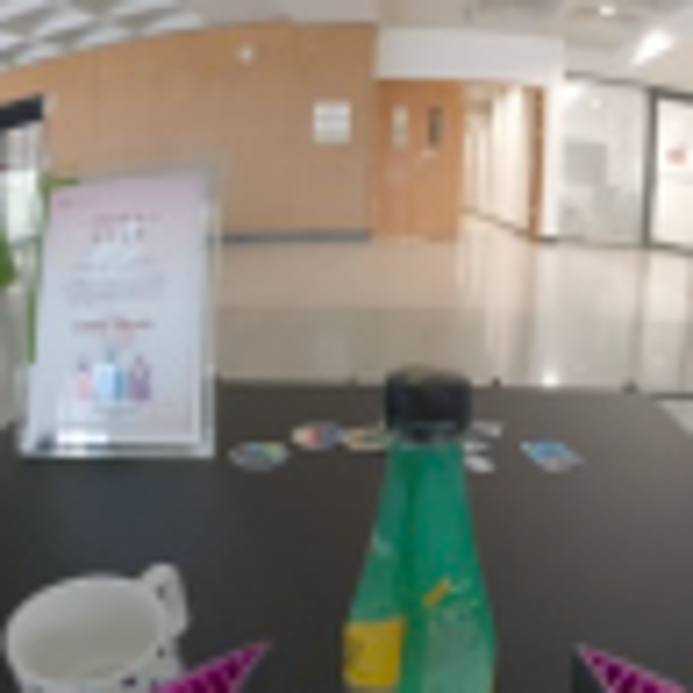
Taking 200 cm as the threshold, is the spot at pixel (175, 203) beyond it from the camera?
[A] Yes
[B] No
[B]
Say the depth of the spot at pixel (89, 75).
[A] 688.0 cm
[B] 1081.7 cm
[A]
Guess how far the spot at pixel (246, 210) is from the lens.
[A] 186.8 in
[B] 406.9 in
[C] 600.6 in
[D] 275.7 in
[D]
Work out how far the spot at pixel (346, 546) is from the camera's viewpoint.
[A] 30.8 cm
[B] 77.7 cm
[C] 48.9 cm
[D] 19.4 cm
[C]
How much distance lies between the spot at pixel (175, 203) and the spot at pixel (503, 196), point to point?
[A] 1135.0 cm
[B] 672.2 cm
[B]
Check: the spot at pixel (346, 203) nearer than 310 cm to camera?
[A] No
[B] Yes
[A]
